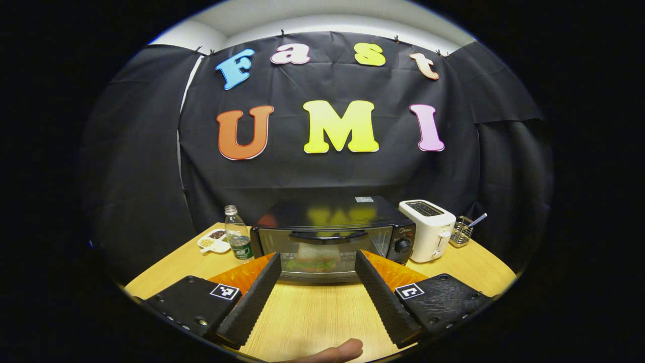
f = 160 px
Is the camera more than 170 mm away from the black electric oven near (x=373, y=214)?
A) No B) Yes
B) Yes
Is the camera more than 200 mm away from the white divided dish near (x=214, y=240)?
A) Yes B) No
A) Yes
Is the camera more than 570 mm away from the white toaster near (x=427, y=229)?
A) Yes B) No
B) No
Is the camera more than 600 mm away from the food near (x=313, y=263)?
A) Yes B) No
B) No
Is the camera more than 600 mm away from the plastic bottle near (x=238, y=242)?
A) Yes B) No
B) No
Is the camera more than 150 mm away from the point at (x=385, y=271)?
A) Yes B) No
B) No
